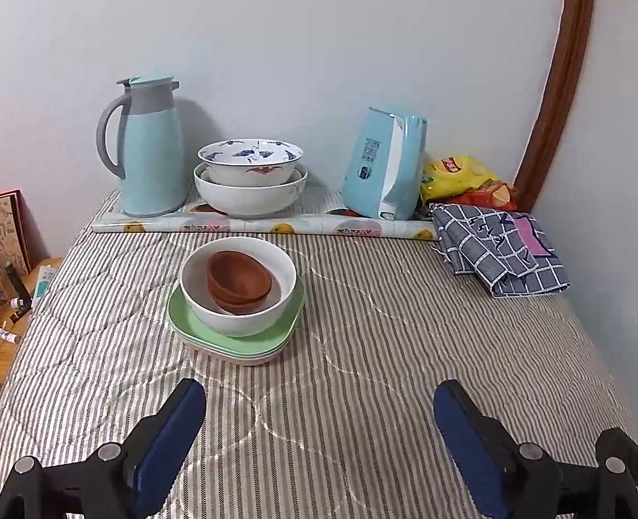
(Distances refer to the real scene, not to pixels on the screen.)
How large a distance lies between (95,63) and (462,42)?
745 mm

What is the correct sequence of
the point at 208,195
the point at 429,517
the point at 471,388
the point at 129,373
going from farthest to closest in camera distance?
the point at 208,195, the point at 471,388, the point at 129,373, the point at 429,517

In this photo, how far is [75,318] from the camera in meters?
0.340

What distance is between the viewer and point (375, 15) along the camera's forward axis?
50.9cm

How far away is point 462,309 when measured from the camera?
45.5 centimetres

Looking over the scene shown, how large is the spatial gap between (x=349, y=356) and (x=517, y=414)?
225 mm

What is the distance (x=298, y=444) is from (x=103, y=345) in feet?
0.817

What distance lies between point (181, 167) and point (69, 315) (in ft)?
1.041

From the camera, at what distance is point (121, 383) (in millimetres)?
287

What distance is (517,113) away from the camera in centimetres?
65.6

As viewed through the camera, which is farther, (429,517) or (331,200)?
(331,200)

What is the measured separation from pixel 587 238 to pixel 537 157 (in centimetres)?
24.5

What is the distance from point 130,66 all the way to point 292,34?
31.5 cm

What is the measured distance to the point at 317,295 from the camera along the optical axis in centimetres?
43.3

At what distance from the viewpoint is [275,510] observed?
21.8 centimetres

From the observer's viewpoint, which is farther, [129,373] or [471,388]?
[471,388]

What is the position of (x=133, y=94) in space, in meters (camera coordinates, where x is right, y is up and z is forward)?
(-0.290, 0.270, 0.419)

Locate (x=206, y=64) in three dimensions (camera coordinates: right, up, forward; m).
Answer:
(-0.208, 0.373, 0.524)

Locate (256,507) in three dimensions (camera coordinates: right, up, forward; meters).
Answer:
(-0.053, -0.206, 0.217)

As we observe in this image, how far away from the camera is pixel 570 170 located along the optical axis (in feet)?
2.003

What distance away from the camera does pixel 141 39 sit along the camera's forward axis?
1.512 ft

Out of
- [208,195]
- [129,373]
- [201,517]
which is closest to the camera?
[201,517]

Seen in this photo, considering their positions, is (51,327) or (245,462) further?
(51,327)
